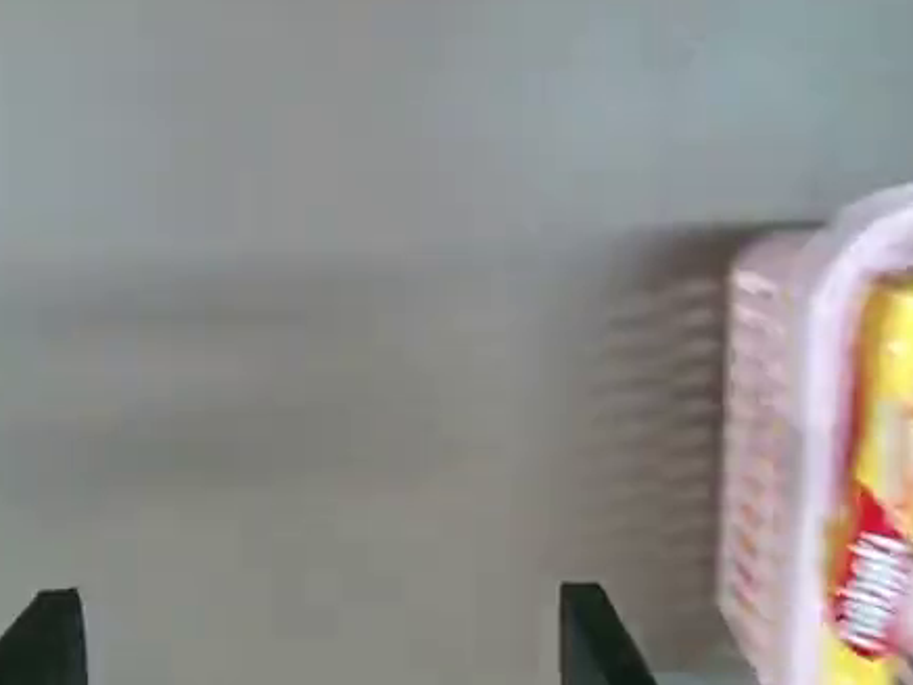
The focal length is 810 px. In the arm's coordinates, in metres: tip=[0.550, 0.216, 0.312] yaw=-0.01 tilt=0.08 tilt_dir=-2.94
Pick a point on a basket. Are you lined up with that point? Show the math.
Basket: pixel (774, 431)
Spot straight below the gripper: (403, 333)
Error right in the image ≈ 0.158 m
Error up in the image ≈ -0.021 m
Image right, in the arm's axes = (cos(yaw), sin(yaw)) = (cos(-0.01), sin(-0.01)) = (1.000, -0.010)
Image up, in the arm's axes = (-sin(yaw), cos(yaw)) = (0.010, 1.000)
Move = error right × image right + error up × image up = 0.158 × (1.000, -0.010) + (-0.021) × (0.010, 1.000) = (0.158, -0.023) m
New position = tip + move = (0.550, 0.216) + (0.158, -0.023) = (0.708, 0.193) m
Length of the move = √(0.158² + (-0.023)²) = 0.160 m
Lined up (within 0.02 m)? 0.160 ≥ 0.02, so no
